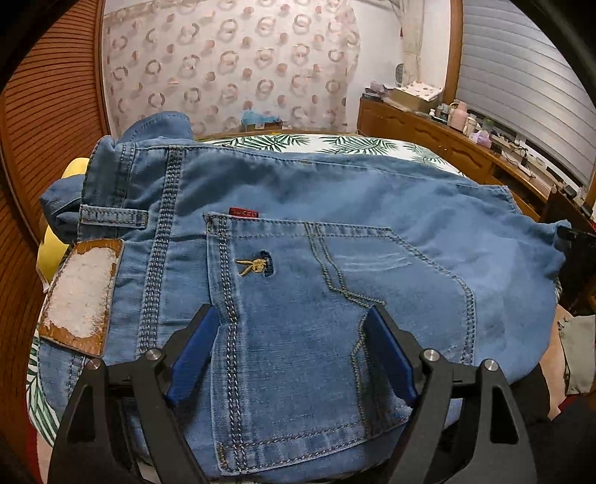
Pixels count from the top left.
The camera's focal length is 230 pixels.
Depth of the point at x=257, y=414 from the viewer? 7.8 centimetres.
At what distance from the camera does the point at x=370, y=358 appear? 9.8 centimetres.
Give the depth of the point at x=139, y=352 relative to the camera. 8.4 centimetres.
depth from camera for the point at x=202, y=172 13.8 centimetres.
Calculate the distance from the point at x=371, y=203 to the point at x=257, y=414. 17.4 centimetres.
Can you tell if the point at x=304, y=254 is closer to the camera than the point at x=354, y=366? No.
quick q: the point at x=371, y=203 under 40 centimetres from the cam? Yes.
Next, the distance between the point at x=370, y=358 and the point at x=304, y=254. 7.0 centimetres.
